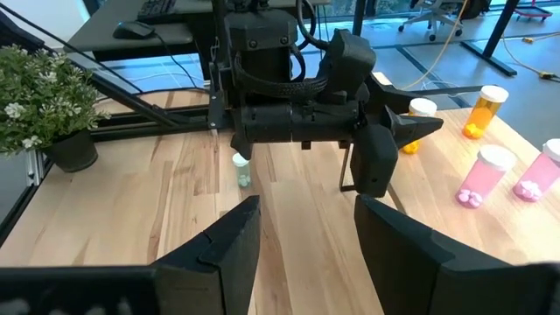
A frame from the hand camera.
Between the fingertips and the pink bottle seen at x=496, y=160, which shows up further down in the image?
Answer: the fingertips
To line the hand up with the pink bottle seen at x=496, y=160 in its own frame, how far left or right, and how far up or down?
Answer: 6.6 inches right, 1.2 inches down
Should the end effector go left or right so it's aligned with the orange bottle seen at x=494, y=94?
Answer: right
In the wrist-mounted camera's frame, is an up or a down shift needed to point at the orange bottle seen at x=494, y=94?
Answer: up
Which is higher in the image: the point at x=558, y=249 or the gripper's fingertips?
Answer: the gripper's fingertips
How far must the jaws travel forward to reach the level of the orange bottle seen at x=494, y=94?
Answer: 8.9 inches
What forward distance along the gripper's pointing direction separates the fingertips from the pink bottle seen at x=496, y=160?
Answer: 5.0 inches
